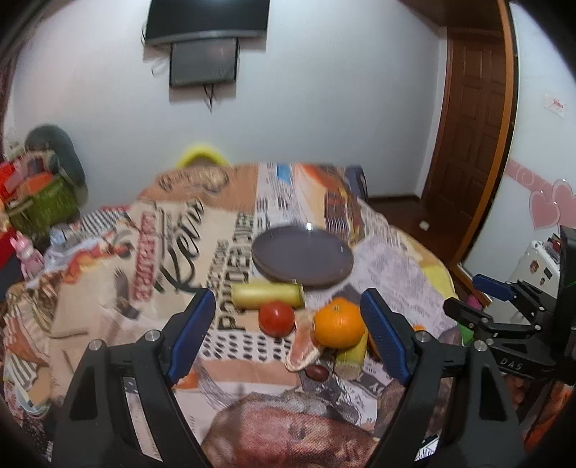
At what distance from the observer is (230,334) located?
0.881 ft

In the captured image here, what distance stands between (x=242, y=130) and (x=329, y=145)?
649mm

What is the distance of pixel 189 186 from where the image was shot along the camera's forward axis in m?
0.561

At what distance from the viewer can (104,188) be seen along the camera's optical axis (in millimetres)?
1113

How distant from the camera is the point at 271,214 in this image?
557mm

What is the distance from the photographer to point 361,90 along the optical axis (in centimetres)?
134.7

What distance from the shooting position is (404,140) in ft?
5.647

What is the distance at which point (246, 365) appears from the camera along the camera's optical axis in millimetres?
227

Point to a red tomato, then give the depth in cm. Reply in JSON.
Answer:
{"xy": [276, 318], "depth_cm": 26.8}

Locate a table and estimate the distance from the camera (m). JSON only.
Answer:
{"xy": [108, 281], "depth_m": 0.275}

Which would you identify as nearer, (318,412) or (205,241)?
(318,412)

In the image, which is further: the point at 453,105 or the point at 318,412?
the point at 453,105

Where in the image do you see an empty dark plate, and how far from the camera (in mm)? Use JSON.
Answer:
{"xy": [302, 256], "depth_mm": 430}

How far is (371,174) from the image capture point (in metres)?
1.812

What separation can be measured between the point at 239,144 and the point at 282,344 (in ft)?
4.338

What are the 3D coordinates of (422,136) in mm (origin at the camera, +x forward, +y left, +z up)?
(1755, -1335, 951)

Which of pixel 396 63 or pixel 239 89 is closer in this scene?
pixel 239 89

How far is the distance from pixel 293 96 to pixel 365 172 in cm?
90.1

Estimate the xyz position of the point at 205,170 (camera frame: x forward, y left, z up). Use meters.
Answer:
(0.657, 0.268, 0.198)

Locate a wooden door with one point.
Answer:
[472, 126]

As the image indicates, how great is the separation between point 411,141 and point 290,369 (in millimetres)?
2177
